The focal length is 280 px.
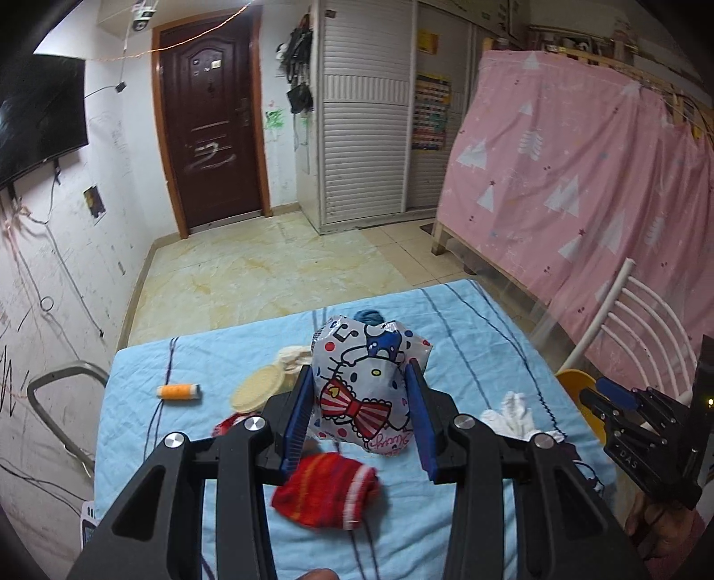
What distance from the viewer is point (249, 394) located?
237mm

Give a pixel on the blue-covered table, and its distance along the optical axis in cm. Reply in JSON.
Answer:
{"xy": [482, 339], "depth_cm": 33.3}

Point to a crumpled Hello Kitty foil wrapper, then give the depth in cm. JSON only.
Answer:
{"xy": [363, 393], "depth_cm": 11.3}

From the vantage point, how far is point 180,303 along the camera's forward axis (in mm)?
1449

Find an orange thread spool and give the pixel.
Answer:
[178, 393]

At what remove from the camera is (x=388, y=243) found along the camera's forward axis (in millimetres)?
1999

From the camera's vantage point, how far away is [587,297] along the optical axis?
3.058 feet

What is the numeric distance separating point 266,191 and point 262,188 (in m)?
0.048

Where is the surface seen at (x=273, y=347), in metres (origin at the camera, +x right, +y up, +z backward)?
(-0.103, -0.052, -0.318)

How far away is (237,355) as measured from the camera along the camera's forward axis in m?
0.305

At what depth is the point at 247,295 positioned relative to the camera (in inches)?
59.90

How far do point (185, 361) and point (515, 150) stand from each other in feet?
5.245

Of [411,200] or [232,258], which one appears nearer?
[232,258]

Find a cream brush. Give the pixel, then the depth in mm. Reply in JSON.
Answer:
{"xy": [258, 384], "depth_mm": 240}

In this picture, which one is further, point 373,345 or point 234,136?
point 234,136

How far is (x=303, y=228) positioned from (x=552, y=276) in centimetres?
182.7

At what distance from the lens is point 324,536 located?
16.3 centimetres

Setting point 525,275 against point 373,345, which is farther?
point 525,275

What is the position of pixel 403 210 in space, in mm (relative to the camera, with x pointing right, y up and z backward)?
(382, 799, -2233)

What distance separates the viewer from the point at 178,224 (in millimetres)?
1977

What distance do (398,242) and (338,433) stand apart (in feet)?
6.548
